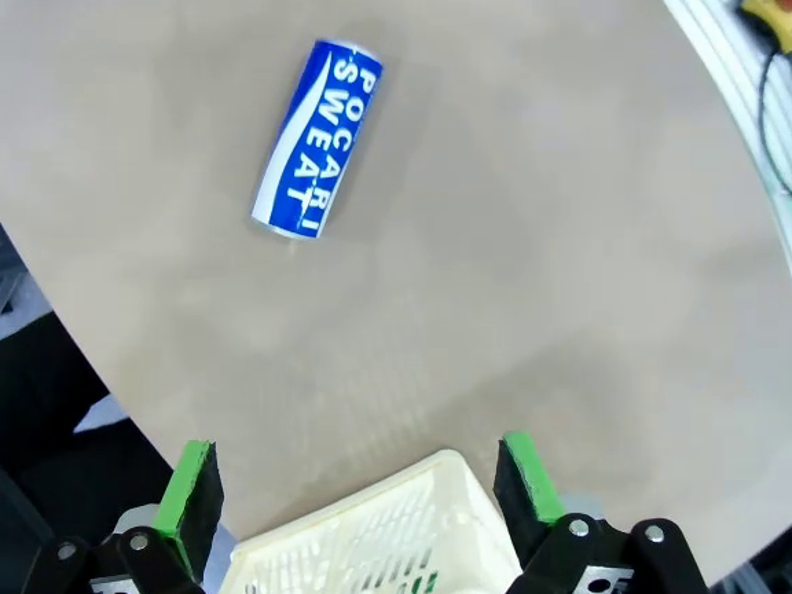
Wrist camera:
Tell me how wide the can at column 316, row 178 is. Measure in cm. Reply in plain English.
The width across the can at column 316, row 178 works out to 5.0 centimetres.
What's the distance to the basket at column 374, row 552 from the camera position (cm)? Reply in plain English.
From the lens, the basket at column 374, row 552 is about 33.5 centimetres away.
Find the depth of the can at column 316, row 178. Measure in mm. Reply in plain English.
Looking through the camera, the can at column 316, row 178 is about 316 millimetres away.
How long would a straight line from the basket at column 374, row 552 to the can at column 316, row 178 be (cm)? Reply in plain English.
The actual distance between the basket at column 374, row 552 and the can at column 316, row 178 is close to 26.4 centimetres.
